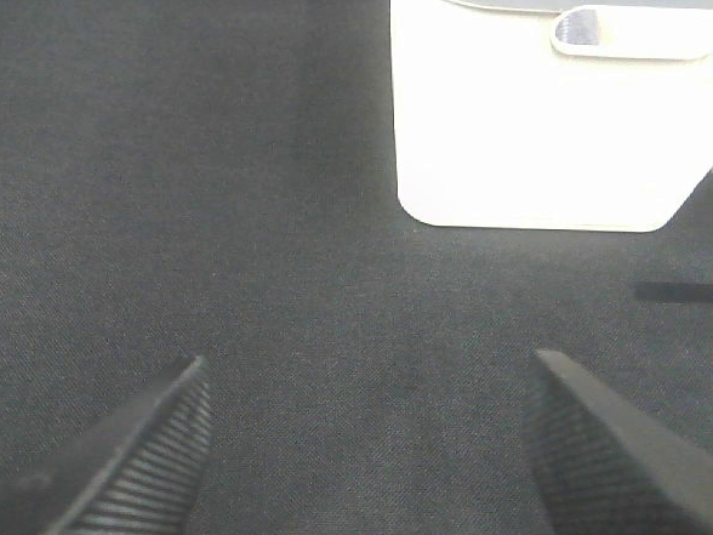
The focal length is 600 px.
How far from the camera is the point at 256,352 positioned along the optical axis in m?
0.398

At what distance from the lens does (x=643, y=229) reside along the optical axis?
1.519 feet

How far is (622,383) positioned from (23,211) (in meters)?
0.442

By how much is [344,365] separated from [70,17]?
18.66 inches

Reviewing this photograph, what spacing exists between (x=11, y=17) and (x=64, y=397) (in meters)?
0.435

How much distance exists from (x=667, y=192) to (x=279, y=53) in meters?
0.375

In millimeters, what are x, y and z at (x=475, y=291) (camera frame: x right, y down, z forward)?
(86, 17, 434)

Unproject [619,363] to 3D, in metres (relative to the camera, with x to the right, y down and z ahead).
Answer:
(0.173, 0.063, 0.405)

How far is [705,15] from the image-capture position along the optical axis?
0.308 metres

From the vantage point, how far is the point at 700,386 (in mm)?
397

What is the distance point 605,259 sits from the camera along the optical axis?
0.457 metres

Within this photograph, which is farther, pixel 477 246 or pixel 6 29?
pixel 6 29

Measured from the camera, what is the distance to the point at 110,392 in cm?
37.9

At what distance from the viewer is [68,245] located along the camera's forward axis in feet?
1.455

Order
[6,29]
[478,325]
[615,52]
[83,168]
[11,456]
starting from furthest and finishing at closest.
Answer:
[6,29], [83,168], [478,325], [11,456], [615,52]

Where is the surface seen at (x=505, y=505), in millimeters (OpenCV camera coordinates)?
(83, 133, 349)

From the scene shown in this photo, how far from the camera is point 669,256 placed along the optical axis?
0.460m

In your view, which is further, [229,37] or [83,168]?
[229,37]

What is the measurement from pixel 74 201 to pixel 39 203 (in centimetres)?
2.5

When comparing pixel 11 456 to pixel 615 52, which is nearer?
pixel 615 52

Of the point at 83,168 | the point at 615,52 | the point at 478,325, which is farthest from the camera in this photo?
the point at 83,168

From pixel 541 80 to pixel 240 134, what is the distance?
27.6 cm

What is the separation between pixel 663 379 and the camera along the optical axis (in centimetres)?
39.9
